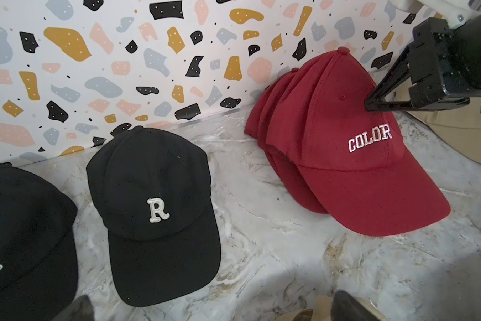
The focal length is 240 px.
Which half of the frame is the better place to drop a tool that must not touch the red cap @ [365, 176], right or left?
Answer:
left
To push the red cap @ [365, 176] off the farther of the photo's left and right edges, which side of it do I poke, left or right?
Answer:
right
